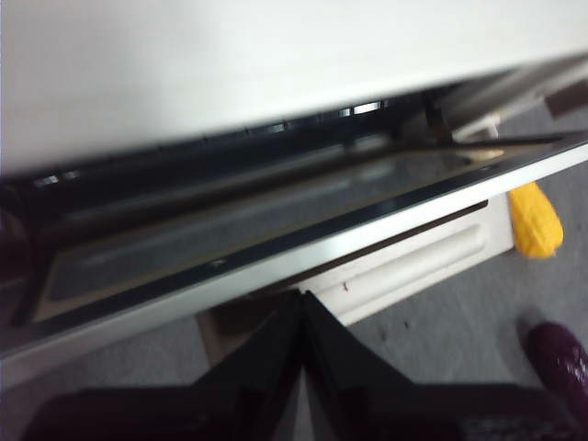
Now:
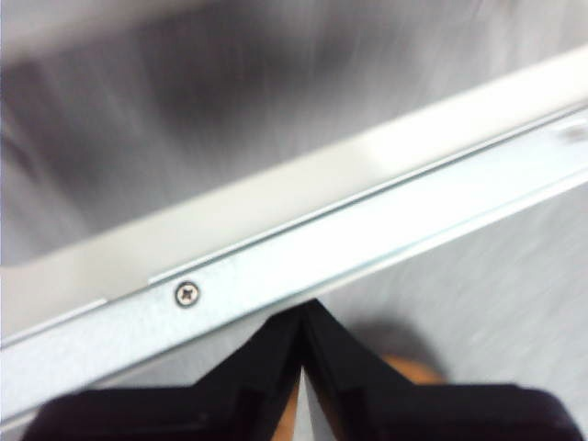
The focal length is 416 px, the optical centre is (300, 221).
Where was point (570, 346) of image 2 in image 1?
out of view
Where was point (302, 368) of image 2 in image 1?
on the gripper
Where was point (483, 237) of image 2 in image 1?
hidden
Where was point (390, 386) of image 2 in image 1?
on the gripper
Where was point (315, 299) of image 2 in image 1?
on the gripper
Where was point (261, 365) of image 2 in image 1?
on the gripper
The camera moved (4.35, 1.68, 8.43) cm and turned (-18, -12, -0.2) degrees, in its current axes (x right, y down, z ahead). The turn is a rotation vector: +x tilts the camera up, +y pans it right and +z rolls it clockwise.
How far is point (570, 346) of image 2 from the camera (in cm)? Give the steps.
Match in image 1: out of view, so can't triangulate
Depth ≈ 27.2 cm
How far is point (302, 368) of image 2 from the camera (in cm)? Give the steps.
Match in image 1: it moves with the camera, so can't triangulate
Depth ≈ 11.8 cm
